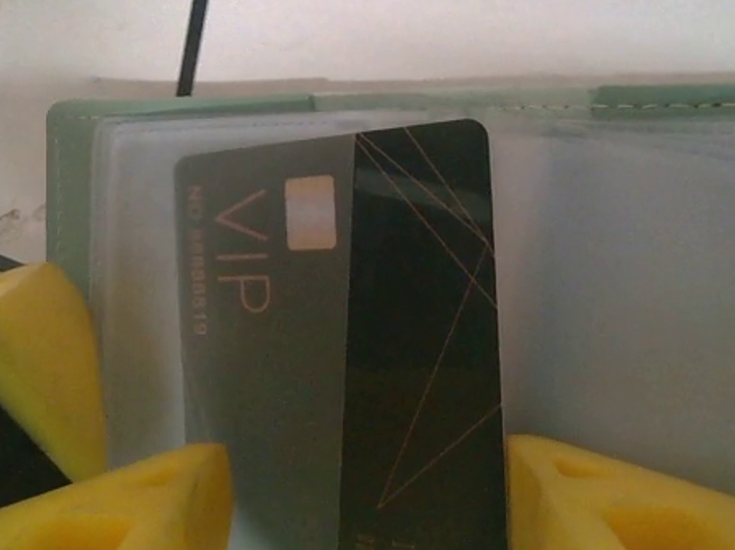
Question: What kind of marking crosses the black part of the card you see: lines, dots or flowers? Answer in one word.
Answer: Lines

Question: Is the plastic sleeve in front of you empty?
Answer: No, there is a card inside it.

Question: Is it more than 0.2 metres from the camera to the green holder located at (150,106)?
Answer: nope

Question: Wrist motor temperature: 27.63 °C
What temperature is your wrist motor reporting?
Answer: My wrist motor is reporting 27.63 °C.

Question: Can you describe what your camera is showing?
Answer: A grey and black VIP card sits in a clear sleeve of a green-edged holder, with yellow gripper fingers at the edges of the view.

